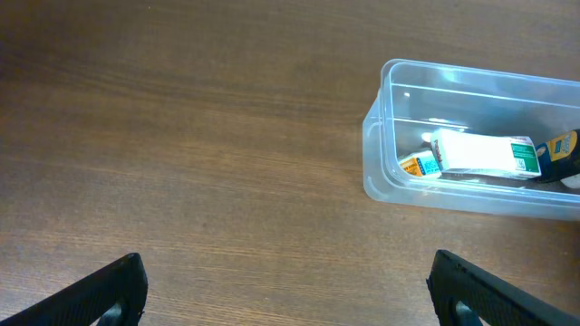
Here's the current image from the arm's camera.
Q: Does the green label lie closer than 20 cm to the tips of the claw? Write 1 for yes and 0 for no.
A: 0
